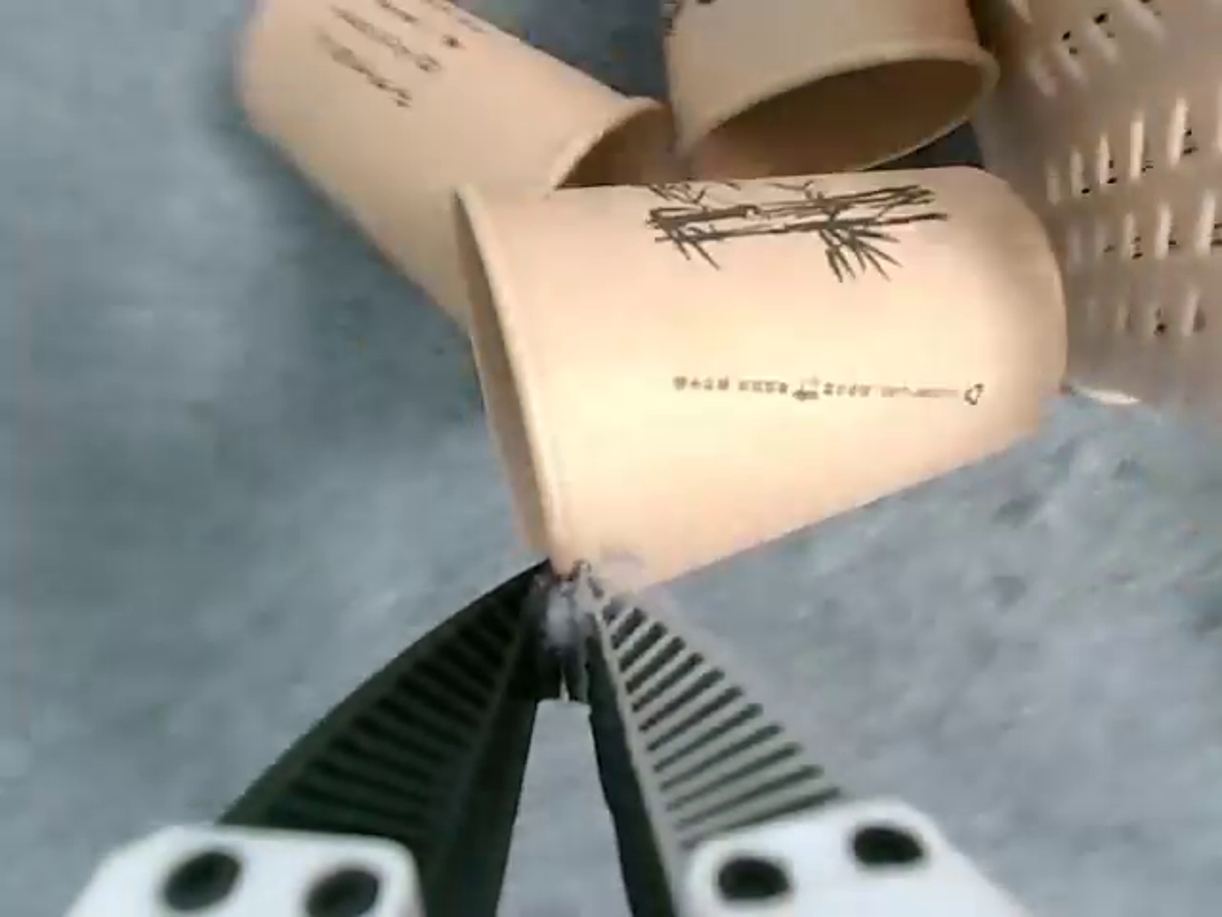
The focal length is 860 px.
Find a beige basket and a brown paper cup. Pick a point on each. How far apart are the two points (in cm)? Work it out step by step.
Beige basket: at (1100, 125), depth ≈ 15.2 cm
Brown paper cup: at (396, 100), depth ≈ 18.8 cm
Difference across the image ≈ 13.4 cm
Depth difference = 18.8 - 15.2 = 3.6 cm
Total distance = sqrt(difference across the image^2 + depth difference^2) = sqrt(13.4^2 + 3.6^2) = 13.9 cm
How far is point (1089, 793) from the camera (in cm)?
24.6
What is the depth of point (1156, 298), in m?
0.15
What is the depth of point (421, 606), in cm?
26.6
